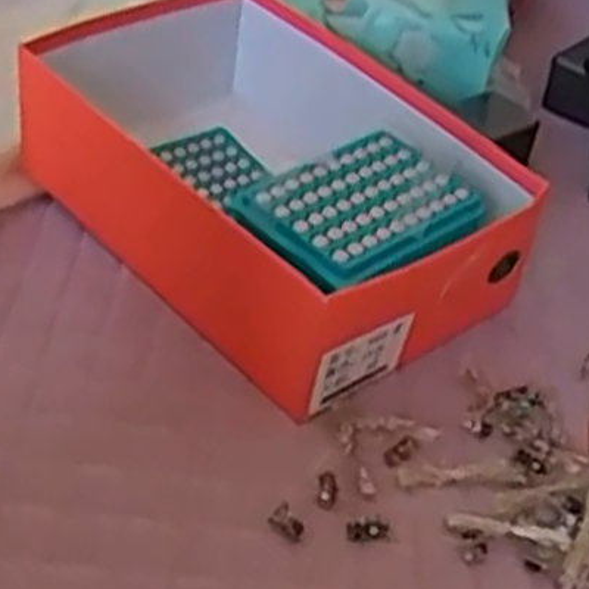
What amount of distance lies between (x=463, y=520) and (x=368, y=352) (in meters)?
0.114

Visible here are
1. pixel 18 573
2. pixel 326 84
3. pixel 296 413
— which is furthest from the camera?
pixel 326 84

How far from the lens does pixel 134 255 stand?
2.403 feet

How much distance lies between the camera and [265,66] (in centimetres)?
87.7

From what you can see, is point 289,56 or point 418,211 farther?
point 289,56

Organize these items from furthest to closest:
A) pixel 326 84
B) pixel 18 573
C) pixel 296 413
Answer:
pixel 326 84 → pixel 296 413 → pixel 18 573

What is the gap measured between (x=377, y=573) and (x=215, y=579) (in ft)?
0.260

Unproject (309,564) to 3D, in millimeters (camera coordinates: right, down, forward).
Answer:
(8, 133, 585)

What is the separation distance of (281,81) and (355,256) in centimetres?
26.6

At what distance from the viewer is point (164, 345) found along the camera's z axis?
0.719 m

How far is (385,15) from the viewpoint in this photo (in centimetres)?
88.4

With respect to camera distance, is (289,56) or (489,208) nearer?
(489,208)

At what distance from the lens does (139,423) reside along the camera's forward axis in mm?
666

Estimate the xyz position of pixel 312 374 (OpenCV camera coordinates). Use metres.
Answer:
(0.010, 0.045, 0.656)

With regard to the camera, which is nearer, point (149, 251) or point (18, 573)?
point (18, 573)

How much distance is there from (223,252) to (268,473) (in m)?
0.125

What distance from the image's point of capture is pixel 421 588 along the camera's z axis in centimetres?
57.4

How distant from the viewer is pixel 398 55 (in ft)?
2.963

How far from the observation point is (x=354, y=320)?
636 mm

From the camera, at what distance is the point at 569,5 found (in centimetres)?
116.4

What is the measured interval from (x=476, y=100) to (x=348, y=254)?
311mm

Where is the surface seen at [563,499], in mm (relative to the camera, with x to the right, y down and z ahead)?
(139, 106, 612)

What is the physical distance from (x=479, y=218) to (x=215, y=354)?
17.6 cm
